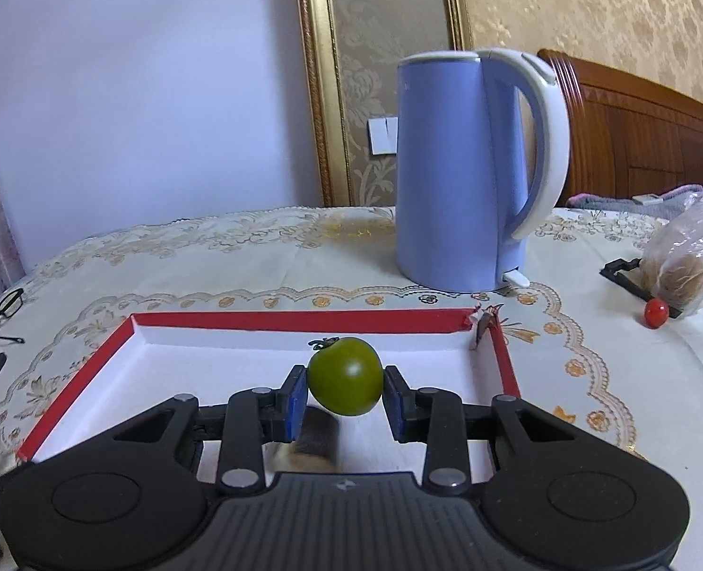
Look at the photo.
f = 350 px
- closer to camera: pixel 81,119 or the red box at 300,320?
= red box at 300,320
- At what distance from the camera does pixel 314,47 appear in mm? Just the number.
= 676
- Which one's further back, pixel 225,370 or pixel 195,262?
= pixel 195,262
- Pixel 283,203 — depth in mm? Just the number.
= 948
